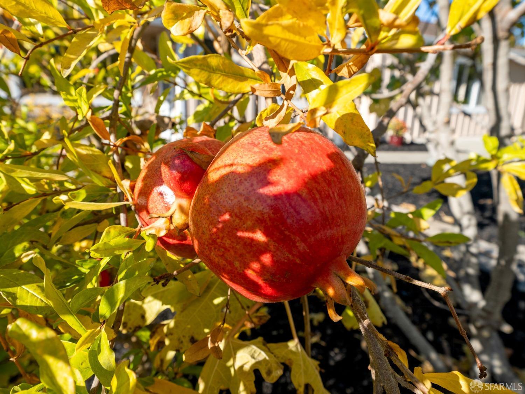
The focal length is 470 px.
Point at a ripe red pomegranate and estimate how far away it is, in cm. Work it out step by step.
Pixel: (279, 216)
Opposite edges: (210, 166), (372, 284)
Apparent span = √((372 - 210)² + (284 - 166)²) = 200 px
Physical span ≈ 10.9 cm
Distance = focal length × physical span / apparent span = 470 × 10.9 / 200 = 25.6 cm
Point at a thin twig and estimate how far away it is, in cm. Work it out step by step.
Pixel: (408, 50)
Opposite edges: (323, 53), (482, 42)
Apparent span = √((482 - 323)² + (53 - 42)²) = 159 px
Physical span ≈ 7.2 cm
Distance = focal length × physical span / apparent span = 470 × 7.2 / 159 = 21.3 cm
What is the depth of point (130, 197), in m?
0.313
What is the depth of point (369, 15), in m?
0.207
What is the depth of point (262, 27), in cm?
21.1
